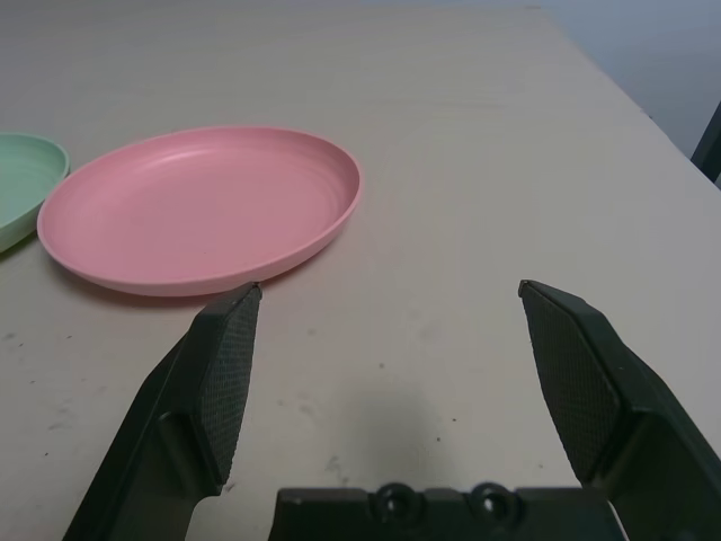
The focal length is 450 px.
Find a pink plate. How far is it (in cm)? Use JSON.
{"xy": [201, 211], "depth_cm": 28.8}
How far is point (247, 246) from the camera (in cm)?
26.2
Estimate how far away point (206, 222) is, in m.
0.28
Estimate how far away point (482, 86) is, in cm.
47.0
